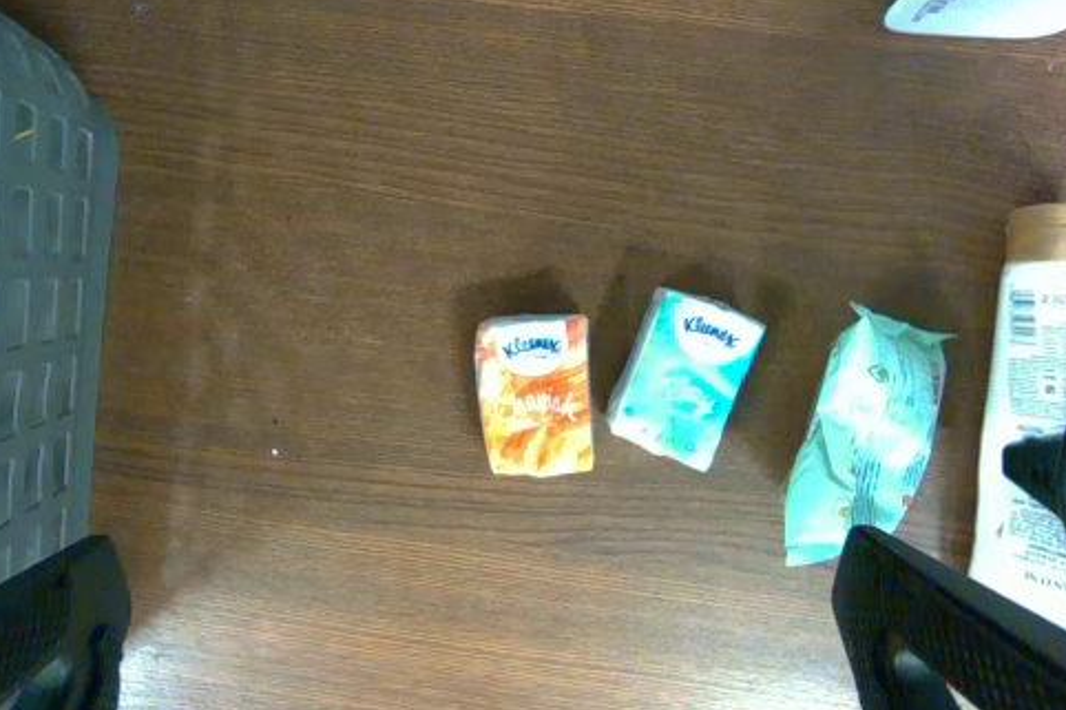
A pointer held at the orange pack @ 531,348 should indicate the teal tissue pack @ 697,339. Which way in the image does it aim horizontally, right or left?
Right.

From which side should air be blown at the teal tissue pack @ 697,339 to move it toward the photo's middle, right or left?
Right.

